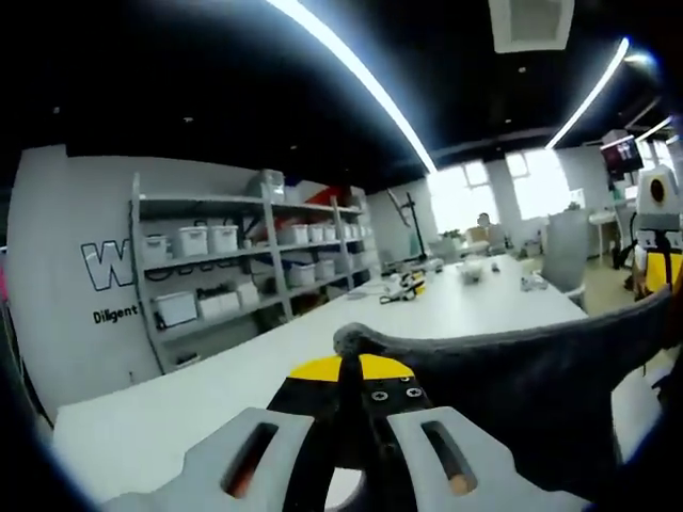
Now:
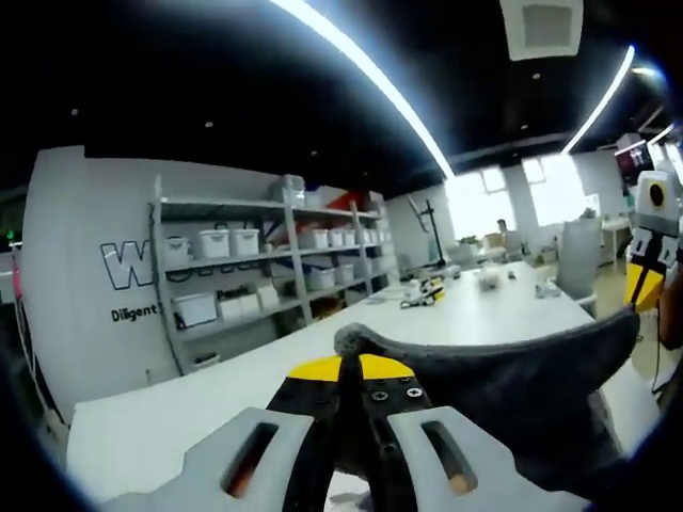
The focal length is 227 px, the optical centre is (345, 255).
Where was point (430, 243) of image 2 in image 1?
[411, 237]
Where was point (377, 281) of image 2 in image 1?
[358, 276]
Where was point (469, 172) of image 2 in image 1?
[451, 166]
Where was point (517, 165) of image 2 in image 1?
[500, 160]
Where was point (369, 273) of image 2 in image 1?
[351, 268]
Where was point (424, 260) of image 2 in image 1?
[405, 254]
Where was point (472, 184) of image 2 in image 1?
[454, 178]
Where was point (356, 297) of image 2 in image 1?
[337, 292]
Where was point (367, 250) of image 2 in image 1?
[348, 245]
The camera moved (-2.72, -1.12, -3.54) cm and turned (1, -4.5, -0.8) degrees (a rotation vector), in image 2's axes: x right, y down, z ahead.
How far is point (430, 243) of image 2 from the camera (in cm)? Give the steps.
Match in image 1: (411, 237)
Lens distortion: small
Corrected for the turn = (411, 237) rotated by (-1, 4.5, 0.8) degrees = (431, 242)
Shift in x = 431 − 430 = 1 px, too small to triangulate
Depth by eye ≈ 213.8 cm
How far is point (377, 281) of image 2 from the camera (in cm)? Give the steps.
Match in image 1: (358, 276)
Lens distortion: small
Corrected for the turn = (358, 276) rotated by (-1, 4.5, 0.8) degrees = (376, 280)
Shift in x = 376 − 377 = -1 px, too small to triangulate
Depth by eye ≈ 486.3 cm
